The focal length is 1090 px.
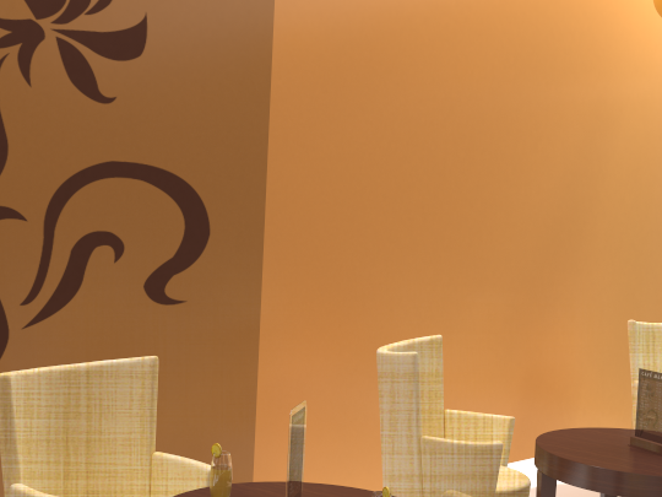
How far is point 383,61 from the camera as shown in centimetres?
555

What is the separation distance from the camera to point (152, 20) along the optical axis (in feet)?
14.8

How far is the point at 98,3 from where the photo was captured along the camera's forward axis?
14.2 ft

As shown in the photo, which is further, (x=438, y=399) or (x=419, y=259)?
(x=419, y=259)

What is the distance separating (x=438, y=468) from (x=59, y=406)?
156 centimetres

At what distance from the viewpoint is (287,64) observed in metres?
5.07

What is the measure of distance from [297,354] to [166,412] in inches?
31.8

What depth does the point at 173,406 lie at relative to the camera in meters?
4.71

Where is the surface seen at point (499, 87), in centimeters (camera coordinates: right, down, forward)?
(96, -92, 627)

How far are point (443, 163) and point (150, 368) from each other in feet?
8.42

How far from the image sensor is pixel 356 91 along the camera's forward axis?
17.8 ft

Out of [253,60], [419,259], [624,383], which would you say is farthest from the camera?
[624,383]

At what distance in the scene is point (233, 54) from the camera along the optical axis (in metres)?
4.83

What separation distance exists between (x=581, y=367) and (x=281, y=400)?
2.67 meters

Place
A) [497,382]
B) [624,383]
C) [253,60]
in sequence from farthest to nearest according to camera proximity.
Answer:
[624,383] > [497,382] > [253,60]

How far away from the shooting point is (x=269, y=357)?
5103mm

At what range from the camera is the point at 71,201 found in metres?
4.28

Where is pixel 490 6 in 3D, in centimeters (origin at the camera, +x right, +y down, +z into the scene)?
(90, -136, 617)

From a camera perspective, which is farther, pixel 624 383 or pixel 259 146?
pixel 624 383

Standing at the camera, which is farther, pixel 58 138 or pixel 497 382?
pixel 497 382

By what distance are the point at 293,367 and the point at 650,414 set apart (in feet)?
5.50

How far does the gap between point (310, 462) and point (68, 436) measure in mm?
1816

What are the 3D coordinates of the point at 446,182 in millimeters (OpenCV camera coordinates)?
(630, -361, 5979)
